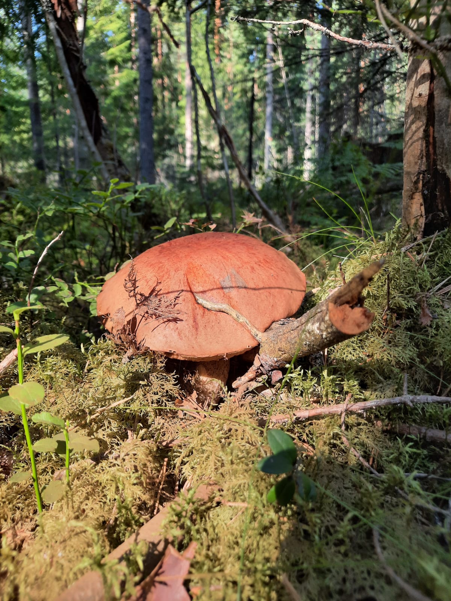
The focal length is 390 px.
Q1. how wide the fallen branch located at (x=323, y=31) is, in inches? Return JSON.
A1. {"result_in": 0.5}

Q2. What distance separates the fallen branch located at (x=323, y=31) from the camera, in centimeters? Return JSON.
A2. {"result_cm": 61.4}

